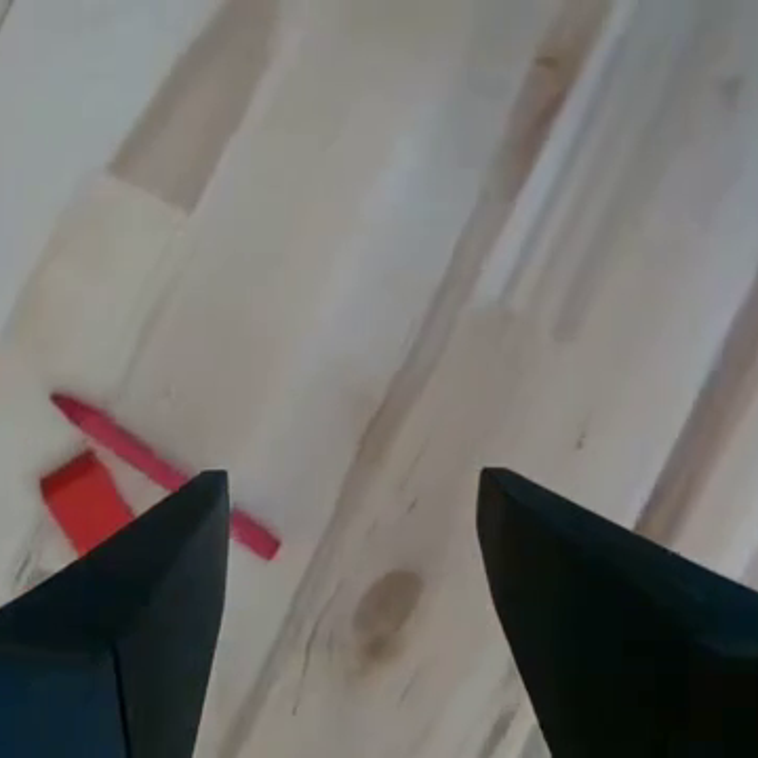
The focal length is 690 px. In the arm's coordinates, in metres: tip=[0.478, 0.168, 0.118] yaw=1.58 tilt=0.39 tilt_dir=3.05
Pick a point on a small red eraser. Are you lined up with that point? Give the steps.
Small red eraser: pixel (85, 504)
Spot straight below the gripper: (314, 449)
Gap right in the picture ≈ -0.073 m
Gap up in the picture ≈ -0.017 m
Picture right, in the arm's axes = (cos(yaw), sin(yaw)) = (cos(1.58), sin(1.58)) = (-0.009, 1.000)
Picture up, in the arm's axes = (-sin(yaw), cos(yaw)) = (-1.000, -0.009)
Move = gap right × picture right + gap up × picture up = -0.073 × (-0.009, 1.000) + (-0.017) × (-1.000, -0.009) = (0.018, -0.073) m
Target = tip + move = (0.478, 0.168) + (0.018, -0.073) = (0.496, 0.095) m
Length of the move = √(0.018² + (-0.073)²) = 0.075 m
Lined up (within 0.02 m)? 0.075 ≥ 0.02, so no
